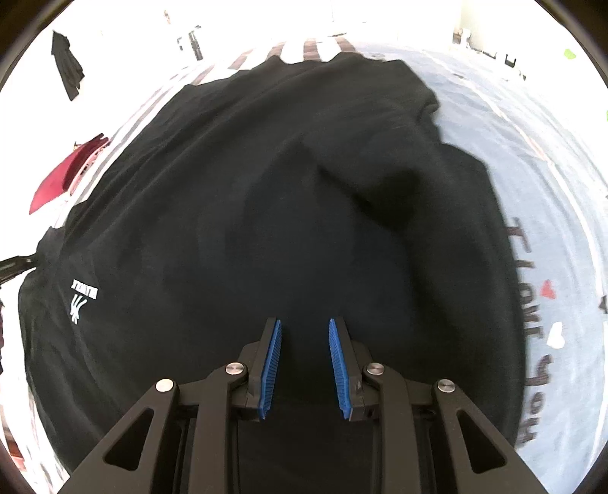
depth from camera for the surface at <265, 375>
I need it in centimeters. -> 7.3 centimeters
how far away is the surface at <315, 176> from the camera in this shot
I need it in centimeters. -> 19.0 centimeters
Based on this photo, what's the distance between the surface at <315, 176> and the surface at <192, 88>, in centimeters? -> 44.2 centimeters
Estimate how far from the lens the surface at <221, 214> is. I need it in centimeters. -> 18.5 centimeters
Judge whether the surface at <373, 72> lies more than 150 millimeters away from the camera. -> yes
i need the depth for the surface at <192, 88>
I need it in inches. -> 14.8 inches
